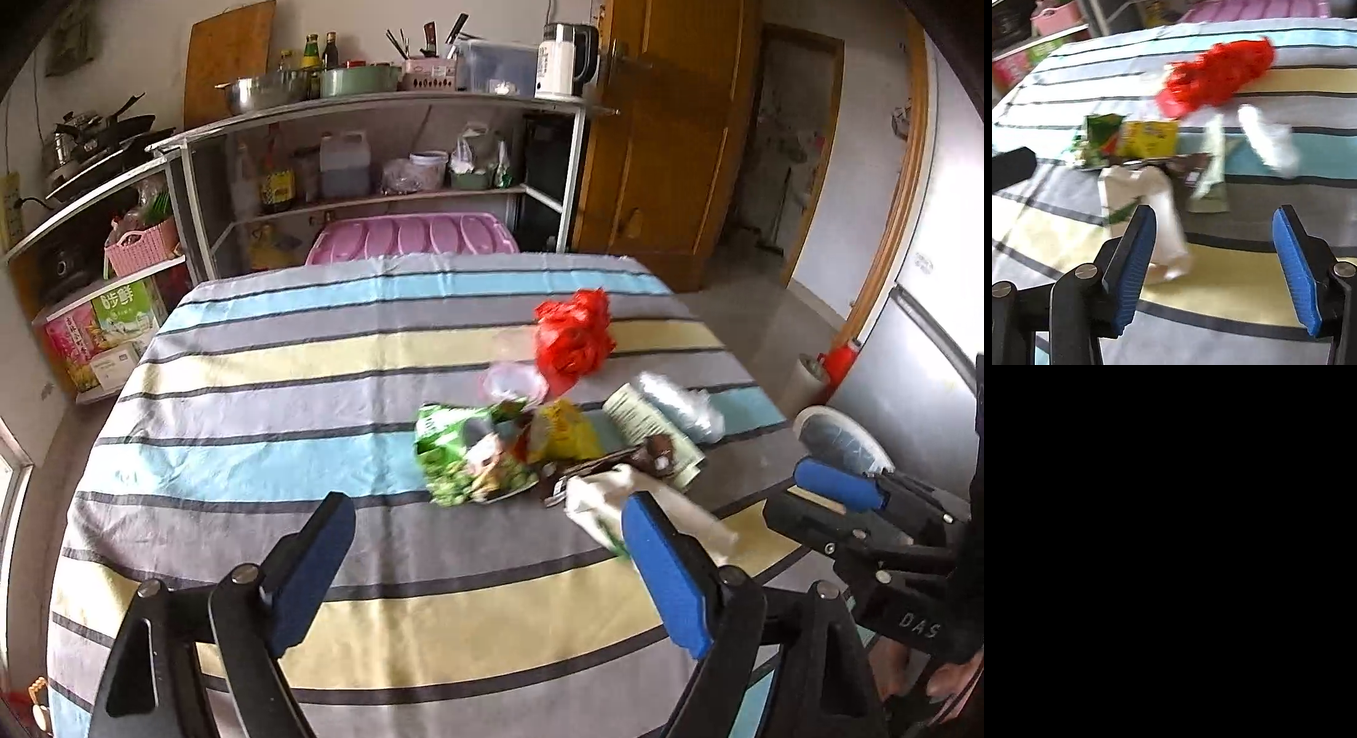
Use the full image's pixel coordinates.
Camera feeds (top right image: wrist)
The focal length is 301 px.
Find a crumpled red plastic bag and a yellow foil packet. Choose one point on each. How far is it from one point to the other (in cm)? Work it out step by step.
Crumpled red plastic bag: at (1219, 77), depth ≈ 25.8 cm
Yellow foil packet: at (1151, 136), depth ≈ 23.5 cm
Difference across the image ≈ 7.5 cm
Depth difference = 25.8 - 23.5 = 2.3 cm
Distance = sqrt(difference across the image^2 + depth difference^2) = sqrt(7.5^2 + 2.3^2) = 7.8 cm
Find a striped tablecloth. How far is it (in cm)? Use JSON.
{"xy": [1311, 83], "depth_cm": 28.0}
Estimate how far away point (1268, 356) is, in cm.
12.0
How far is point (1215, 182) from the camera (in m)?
0.18
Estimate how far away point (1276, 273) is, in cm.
15.5
